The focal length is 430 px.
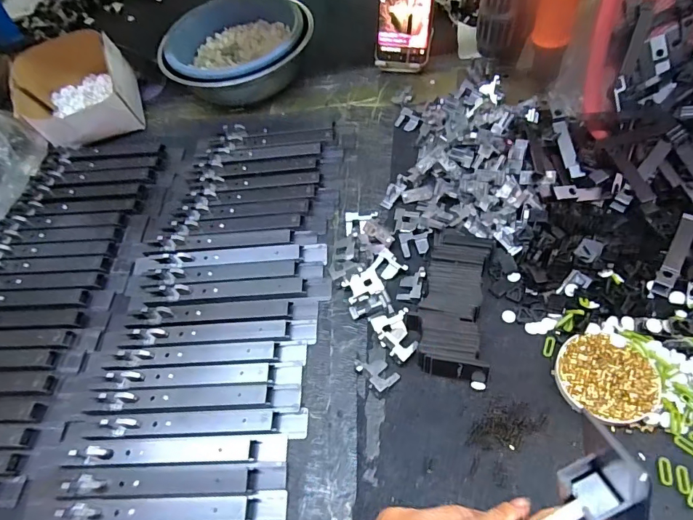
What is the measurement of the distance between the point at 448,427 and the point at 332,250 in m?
0.218

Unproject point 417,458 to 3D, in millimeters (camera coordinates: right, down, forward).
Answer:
(57, 160, 343)

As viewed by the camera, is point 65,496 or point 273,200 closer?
point 65,496

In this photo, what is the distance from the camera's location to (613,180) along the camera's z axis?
1.424 feet

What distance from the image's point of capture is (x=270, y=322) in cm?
42.5

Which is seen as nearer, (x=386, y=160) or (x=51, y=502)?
(x=51, y=502)

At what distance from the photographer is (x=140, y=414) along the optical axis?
0.384 metres

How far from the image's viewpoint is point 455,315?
0.392 m

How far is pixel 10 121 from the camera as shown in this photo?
1.858 ft

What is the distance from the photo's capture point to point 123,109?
2.014 ft

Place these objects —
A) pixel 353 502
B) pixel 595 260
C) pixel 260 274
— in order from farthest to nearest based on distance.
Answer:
pixel 260 274 → pixel 595 260 → pixel 353 502

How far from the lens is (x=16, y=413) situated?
1.341 feet

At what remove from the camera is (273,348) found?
406 mm

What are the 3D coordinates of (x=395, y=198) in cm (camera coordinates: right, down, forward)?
(5.8, -7.1, 49.5)

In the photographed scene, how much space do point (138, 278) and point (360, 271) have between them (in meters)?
0.246

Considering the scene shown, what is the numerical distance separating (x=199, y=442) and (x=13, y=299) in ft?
0.985

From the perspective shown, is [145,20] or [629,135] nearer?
[629,135]

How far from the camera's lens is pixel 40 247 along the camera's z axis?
52.6 cm

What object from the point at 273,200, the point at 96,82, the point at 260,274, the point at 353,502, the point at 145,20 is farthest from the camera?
the point at 145,20

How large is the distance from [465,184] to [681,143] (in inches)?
8.67

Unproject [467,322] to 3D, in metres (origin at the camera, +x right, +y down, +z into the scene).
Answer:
(0.110, 0.056, 0.384)

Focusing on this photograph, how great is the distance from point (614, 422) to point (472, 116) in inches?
13.64

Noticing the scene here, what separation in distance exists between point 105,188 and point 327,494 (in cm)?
48.0
